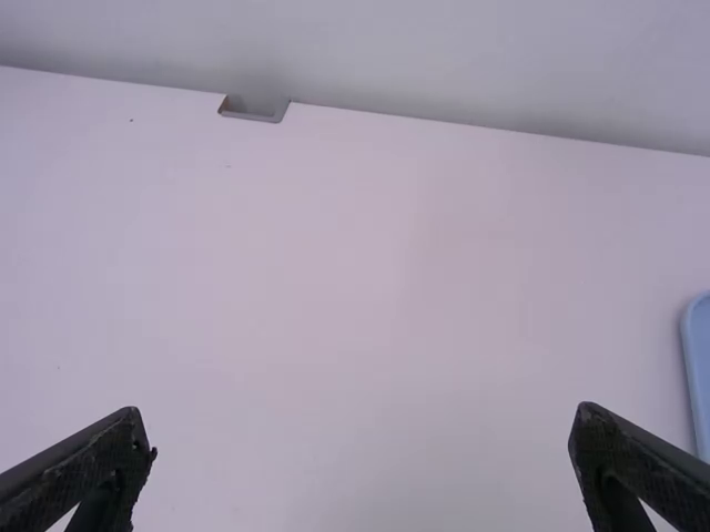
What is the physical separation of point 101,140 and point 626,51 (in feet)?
1.488

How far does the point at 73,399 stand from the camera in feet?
0.915

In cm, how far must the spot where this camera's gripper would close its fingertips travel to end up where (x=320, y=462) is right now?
18.0

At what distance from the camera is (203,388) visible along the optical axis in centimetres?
28.0

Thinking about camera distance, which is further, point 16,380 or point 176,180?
point 176,180

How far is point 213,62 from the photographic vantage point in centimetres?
43.2

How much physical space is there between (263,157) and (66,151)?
185 millimetres

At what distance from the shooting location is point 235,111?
43.4cm

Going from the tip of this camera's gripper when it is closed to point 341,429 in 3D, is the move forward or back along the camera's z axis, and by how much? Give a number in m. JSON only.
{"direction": "forward", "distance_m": 0.170}

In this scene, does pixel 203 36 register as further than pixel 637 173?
Yes

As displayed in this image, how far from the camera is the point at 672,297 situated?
301 millimetres

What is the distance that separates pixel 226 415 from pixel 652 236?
333 millimetres

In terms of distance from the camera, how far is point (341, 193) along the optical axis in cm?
35.8

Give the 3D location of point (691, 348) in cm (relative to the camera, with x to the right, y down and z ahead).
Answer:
(21.2, 4.9, 27.2)

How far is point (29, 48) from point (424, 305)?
512 mm

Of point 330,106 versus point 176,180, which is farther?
point 330,106

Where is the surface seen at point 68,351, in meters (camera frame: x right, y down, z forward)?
(-0.198, 0.055, 0.296)

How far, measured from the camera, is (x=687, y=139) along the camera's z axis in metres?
0.378

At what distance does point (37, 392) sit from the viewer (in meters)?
0.282

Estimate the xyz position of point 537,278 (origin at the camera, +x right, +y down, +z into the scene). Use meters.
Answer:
(0.130, 0.005, 0.313)

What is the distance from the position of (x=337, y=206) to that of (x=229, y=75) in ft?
0.677

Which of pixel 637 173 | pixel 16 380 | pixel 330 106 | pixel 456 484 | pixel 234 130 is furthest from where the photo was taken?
pixel 330 106

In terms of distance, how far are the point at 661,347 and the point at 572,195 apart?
0.133 meters

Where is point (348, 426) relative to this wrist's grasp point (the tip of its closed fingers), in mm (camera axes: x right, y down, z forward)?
(-5, 60, 171)

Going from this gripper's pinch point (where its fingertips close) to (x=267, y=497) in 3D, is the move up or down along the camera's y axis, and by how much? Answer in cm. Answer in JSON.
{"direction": "down", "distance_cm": 9.4}

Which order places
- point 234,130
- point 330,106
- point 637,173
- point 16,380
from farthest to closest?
point 330,106, point 234,130, point 637,173, point 16,380

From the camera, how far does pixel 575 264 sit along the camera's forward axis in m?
0.317
